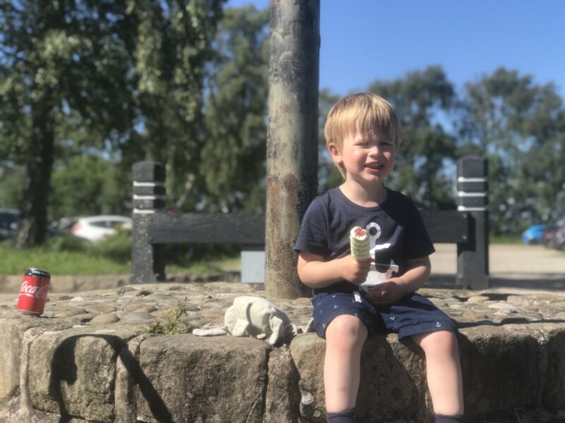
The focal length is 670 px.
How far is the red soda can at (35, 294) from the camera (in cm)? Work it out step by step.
Endpoints: (39, 269), (28, 314)
Actual size ≈ 23.4 cm
Apparent size = √((39 - 28)² + (314 - 269)²) = 46 px
Depth = focal length · actual size / apparent size = 670 · 23.4 / 46 = 340.8 cm
